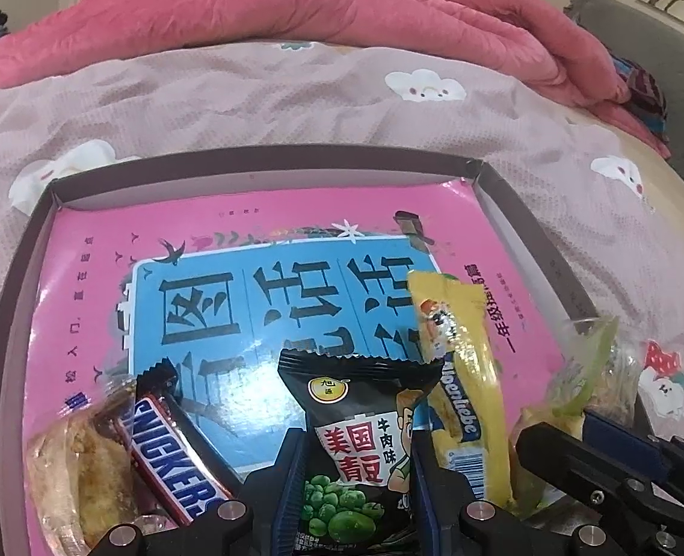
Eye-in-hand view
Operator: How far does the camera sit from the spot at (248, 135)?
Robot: About 268 mm from the camera.
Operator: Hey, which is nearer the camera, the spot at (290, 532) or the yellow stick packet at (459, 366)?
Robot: the spot at (290, 532)
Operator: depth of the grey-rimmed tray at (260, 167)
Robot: Looks like 223 mm.
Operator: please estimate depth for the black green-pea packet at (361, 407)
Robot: Looks like 95 mm.
